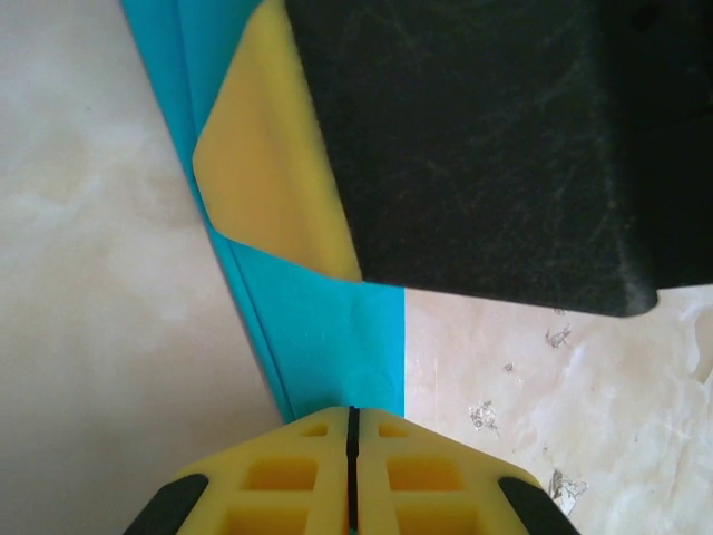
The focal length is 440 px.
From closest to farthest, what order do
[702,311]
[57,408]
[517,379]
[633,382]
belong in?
[57,408] < [517,379] < [633,382] < [702,311]

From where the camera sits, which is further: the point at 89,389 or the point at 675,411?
the point at 675,411

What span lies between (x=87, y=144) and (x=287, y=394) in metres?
0.060

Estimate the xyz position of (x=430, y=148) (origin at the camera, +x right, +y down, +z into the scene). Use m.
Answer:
(0.009, -0.013, 0.048)

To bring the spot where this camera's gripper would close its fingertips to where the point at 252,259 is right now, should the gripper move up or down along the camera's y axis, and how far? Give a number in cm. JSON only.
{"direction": "up", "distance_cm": 3.7}

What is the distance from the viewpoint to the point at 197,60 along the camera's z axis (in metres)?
0.086

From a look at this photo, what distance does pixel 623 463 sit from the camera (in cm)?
14.5

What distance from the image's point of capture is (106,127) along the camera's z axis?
0.079 metres

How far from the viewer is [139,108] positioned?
0.082m

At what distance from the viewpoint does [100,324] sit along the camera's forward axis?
7.5cm

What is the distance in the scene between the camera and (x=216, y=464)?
68 mm

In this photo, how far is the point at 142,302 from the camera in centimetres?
7.9

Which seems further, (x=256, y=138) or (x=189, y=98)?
(x=189, y=98)

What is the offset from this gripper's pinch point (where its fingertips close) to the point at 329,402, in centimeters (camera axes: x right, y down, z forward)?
(-0.5, -0.6, 0.1)

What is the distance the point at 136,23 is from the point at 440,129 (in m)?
0.067

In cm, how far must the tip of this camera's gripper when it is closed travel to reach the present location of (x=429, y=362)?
2.7

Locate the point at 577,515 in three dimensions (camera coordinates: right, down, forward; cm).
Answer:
(7.0, 7.4, 13.2)

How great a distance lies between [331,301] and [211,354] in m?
0.027

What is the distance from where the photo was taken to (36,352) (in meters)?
0.071

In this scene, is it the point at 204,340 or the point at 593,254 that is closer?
the point at 593,254

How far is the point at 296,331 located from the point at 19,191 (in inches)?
2.14

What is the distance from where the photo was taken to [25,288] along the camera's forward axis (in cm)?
7.1

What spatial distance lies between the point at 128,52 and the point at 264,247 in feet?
0.159

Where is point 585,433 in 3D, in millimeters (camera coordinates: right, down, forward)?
(74, 51, 137)

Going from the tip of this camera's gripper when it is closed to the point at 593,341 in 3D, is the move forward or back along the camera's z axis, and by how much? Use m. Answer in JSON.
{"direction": "forward", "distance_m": 0.049}

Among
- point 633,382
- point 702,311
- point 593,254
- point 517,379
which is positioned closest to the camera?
point 593,254

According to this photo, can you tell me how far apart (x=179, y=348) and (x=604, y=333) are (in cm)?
13.4
